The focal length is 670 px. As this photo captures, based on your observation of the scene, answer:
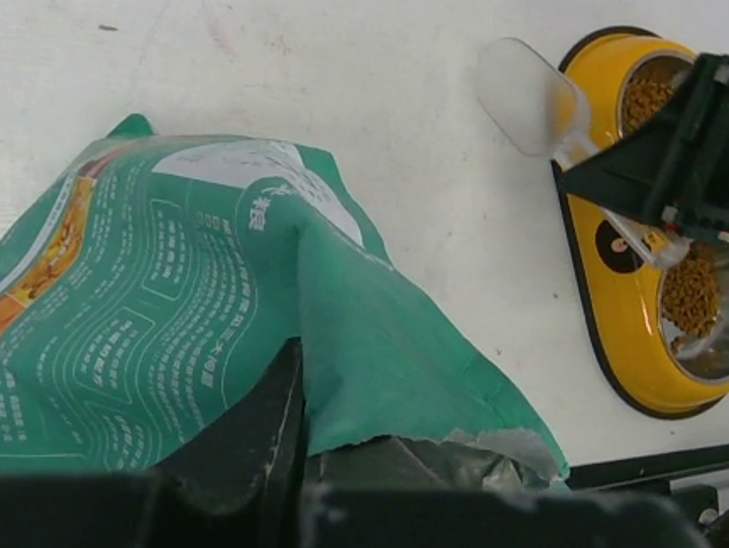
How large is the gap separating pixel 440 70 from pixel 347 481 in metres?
0.531

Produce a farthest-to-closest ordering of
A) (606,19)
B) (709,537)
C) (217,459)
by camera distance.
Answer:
(606,19) → (709,537) → (217,459)

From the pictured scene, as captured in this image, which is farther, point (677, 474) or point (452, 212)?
point (677, 474)

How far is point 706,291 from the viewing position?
2.146 feet

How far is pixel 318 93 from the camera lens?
0.518 metres

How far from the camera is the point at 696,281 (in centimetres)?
64.9

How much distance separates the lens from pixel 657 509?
0.033 metres

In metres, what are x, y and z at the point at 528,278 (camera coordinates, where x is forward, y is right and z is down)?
(0.590, 0.143, 0.004)

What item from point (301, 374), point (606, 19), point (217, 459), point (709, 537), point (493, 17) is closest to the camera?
point (217, 459)

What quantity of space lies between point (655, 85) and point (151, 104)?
0.458 m

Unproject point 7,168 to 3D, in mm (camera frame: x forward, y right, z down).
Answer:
(425, -234, -69)

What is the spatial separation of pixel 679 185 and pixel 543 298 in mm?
223

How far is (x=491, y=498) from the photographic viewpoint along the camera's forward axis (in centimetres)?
3.3

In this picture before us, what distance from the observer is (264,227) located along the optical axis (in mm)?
169

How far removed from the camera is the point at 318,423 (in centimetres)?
9.5

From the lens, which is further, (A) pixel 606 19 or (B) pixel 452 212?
(A) pixel 606 19

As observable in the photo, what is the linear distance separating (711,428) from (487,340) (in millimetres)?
281

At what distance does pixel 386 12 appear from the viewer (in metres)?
0.546

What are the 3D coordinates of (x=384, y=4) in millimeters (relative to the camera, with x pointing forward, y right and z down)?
(546, 16, -220)

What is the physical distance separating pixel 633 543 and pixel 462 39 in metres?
0.588

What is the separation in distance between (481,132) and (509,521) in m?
0.569

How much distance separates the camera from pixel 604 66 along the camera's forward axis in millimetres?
599
